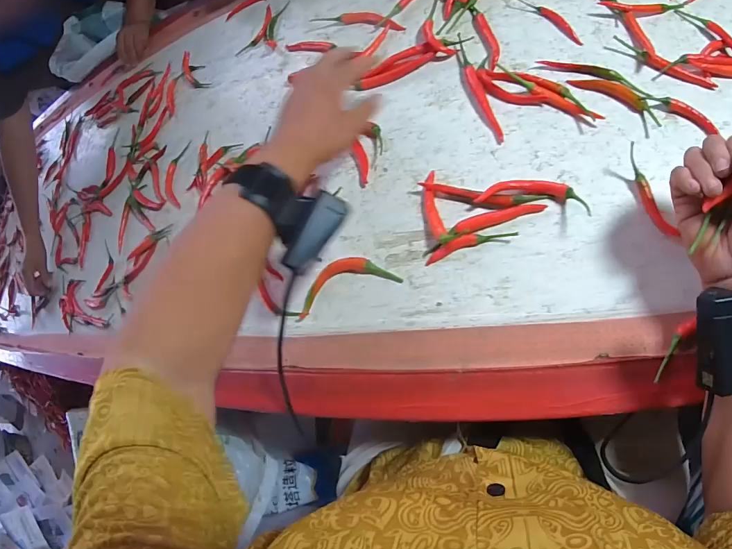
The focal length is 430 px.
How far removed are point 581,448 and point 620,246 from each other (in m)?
0.209

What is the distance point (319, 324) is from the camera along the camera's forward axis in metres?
0.415

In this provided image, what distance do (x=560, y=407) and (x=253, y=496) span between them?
0.437 metres

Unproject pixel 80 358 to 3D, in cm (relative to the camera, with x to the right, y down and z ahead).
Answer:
(-48.2, 13.5, 58.7)

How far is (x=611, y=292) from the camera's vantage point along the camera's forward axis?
0.320m

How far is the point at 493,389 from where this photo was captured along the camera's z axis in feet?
1.076

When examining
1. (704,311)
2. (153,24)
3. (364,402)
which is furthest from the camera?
(153,24)

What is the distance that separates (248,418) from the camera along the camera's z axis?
0.620 meters

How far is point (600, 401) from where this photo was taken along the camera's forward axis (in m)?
0.292

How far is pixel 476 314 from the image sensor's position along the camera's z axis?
1.185ft

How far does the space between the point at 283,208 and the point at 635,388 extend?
1.026 ft

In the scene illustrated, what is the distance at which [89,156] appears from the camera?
0.719m

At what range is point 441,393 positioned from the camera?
0.344m

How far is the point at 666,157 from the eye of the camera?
31.3 centimetres

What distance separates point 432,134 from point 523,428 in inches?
12.24

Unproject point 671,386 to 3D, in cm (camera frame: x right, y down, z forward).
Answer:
(24.1, 9.0, 26.9)

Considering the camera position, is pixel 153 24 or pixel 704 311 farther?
pixel 153 24

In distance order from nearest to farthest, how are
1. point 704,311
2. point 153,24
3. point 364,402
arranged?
point 704,311
point 364,402
point 153,24

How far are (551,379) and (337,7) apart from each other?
520 mm

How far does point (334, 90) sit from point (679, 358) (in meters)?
0.375

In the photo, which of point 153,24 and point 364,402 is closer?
point 364,402

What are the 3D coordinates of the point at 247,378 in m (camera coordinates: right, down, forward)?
(-0.125, 0.106, 0.424)
